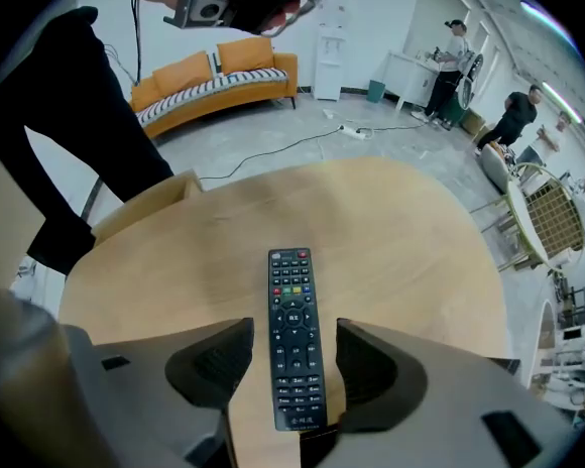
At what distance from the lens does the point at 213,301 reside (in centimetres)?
13.8

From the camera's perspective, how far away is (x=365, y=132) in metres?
1.079

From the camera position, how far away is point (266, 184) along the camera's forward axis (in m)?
0.208

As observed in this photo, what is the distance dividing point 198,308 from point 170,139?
1773 mm

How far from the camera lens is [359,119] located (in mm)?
1215

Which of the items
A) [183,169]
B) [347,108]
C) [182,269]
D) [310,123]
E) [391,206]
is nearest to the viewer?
[182,269]

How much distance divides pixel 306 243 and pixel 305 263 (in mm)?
29

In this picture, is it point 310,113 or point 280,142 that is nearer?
point 280,142

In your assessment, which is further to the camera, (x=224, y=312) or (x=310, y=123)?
(x=310, y=123)

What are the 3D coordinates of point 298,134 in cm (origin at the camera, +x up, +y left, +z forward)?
(75.3, -4.1, 103.2)

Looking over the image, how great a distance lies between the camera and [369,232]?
0.173 meters

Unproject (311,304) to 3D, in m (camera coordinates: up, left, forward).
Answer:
(-0.061, -0.016, 0.123)

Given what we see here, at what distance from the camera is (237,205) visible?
7.55 inches

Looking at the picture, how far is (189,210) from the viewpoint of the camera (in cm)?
19.1

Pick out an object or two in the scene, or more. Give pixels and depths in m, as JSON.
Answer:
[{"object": "black remote control", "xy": [291, 294], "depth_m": 0.129}, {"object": "round wooden table", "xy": [393, 234], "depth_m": 0.172}]

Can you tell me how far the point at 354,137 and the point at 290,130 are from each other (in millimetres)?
502

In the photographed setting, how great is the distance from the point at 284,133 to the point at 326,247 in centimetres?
117.5

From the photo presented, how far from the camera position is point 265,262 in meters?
0.157
